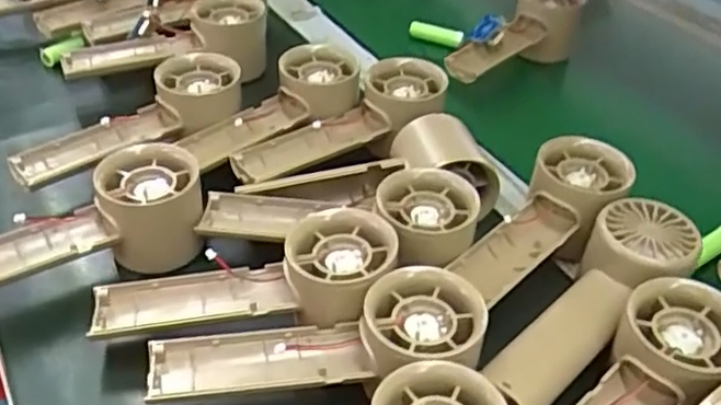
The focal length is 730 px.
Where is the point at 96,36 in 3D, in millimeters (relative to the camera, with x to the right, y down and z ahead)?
(-218, -138, 608)

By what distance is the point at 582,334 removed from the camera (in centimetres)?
36.4

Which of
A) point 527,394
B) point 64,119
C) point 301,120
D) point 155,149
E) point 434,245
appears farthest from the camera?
point 64,119

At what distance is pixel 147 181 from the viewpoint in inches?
16.58

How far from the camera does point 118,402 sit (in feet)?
1.237

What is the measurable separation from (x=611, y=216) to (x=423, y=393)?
16.2cm

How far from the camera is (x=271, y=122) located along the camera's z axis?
1.661 ft

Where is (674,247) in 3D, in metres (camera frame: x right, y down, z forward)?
(0.166, 0.024, 0.387)

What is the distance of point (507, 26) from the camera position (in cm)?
63.5

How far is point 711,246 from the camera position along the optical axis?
1.541 ft

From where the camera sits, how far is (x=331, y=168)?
1.492 feet

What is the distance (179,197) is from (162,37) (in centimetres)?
23.7

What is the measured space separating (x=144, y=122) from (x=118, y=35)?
5.42 inches

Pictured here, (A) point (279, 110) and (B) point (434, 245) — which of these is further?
(A) point (279, 110)

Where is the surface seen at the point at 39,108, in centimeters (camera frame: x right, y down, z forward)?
(-23.9, -7.0, 54.7)

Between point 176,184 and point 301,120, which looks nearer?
point 176,184

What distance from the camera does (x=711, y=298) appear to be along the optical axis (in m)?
0.351

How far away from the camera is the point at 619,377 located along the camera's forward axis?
0.349m

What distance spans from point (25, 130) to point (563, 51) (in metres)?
0.455

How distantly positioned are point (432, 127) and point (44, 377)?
0.269 m

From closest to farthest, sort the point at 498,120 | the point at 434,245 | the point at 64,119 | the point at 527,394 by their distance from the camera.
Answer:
the point at 527,394, the point at 434,245, the point at 64,119, the point at 498,120

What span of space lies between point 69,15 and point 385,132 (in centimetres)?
30.9
